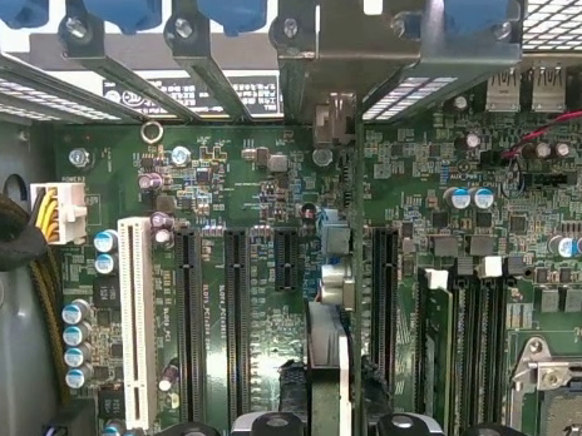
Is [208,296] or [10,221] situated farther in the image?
[208,296]

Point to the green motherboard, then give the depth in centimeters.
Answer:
(242, 186), 20.6 centimeters

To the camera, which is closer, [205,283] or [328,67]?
[328,67]

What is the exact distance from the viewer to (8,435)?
0.596 ft

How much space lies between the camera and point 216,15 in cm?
8.7

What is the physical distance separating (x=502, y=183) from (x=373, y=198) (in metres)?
0.055

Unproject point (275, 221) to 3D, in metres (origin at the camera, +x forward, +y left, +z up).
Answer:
(0.207, 0.006, -0.001)

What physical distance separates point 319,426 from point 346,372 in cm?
1.5

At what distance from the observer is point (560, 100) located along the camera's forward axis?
0.188m

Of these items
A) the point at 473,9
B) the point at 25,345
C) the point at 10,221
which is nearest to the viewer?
the point at 473,9

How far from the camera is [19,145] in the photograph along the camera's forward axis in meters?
0.192

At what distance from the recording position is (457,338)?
20.9 centimetres

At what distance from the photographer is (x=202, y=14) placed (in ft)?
0.305

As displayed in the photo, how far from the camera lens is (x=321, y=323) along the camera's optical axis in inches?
5.66

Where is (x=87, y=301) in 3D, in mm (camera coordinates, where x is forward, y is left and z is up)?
(208, 85, -35)

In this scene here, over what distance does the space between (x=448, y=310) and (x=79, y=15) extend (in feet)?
0.501

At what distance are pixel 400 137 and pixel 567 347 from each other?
11.7 cm

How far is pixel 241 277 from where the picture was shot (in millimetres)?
208

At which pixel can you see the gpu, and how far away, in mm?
(328, 361), 132 mm
